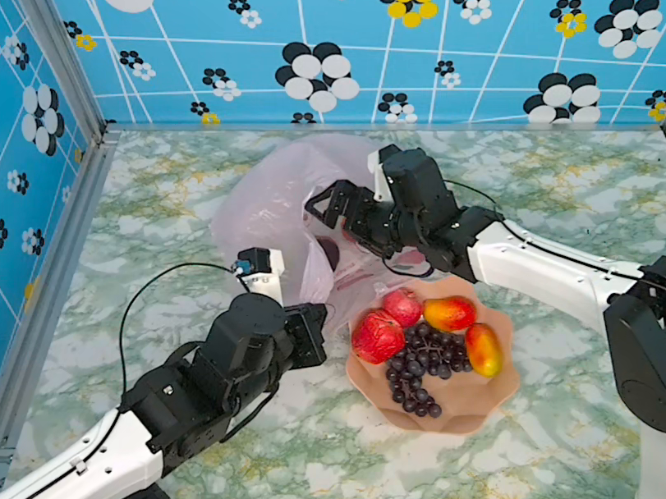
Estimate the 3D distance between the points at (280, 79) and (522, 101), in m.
0.49
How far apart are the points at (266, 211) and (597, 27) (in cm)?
68.2
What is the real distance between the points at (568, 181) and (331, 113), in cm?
48.4
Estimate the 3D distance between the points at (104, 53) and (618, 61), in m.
0.97
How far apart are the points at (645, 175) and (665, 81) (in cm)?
19.2
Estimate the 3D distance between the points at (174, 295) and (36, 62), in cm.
48.0
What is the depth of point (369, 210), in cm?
81.2
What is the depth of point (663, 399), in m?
0.50
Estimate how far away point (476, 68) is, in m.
1.17
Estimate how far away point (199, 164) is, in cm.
117.8
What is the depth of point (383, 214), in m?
0.79
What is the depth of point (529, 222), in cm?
108.5
